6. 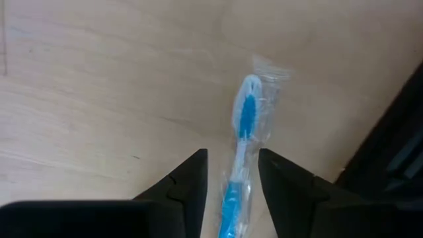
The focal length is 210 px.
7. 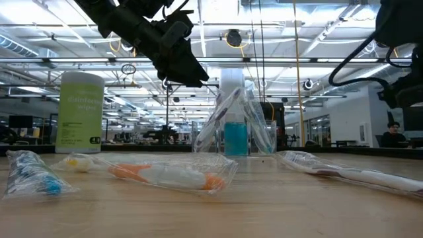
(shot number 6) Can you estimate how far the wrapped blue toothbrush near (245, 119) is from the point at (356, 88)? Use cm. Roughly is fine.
7 centimetres
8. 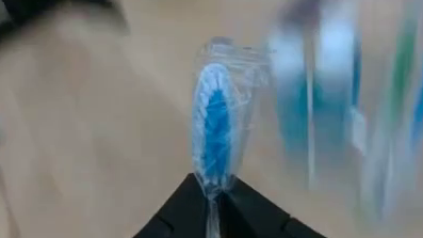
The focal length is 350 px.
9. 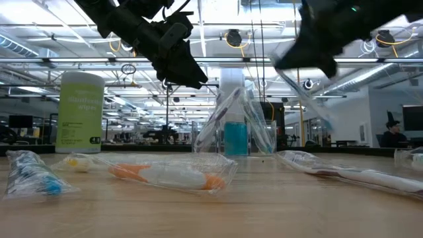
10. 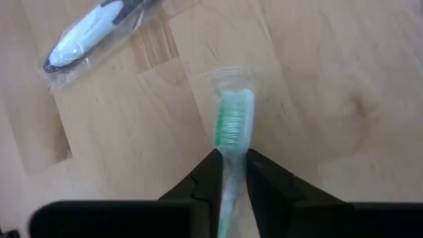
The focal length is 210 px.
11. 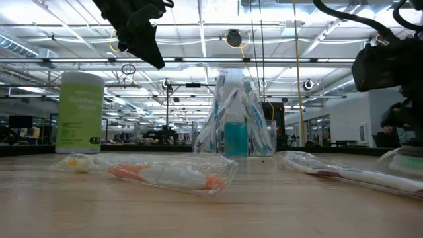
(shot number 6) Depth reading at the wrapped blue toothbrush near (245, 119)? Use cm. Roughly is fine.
12 centimetres
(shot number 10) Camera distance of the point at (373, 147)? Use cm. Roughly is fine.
9 centimetres
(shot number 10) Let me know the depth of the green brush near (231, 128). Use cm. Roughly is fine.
10 centimetres
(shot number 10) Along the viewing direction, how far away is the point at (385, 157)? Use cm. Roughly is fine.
9 centimetres
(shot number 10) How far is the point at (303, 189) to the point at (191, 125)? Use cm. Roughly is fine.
6 centimetres
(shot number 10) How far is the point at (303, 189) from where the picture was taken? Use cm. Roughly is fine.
6 centimetres
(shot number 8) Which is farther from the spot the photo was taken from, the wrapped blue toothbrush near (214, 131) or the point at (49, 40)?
the point at (49, 40)
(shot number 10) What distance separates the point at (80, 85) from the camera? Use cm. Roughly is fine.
13 centimetres
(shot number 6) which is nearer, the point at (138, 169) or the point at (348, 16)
the point at (348, 16)
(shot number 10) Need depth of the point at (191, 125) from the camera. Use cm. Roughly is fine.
11 centimetres
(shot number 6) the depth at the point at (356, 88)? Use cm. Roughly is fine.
12 centimetres
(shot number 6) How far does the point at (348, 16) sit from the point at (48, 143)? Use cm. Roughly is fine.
17 centimetres
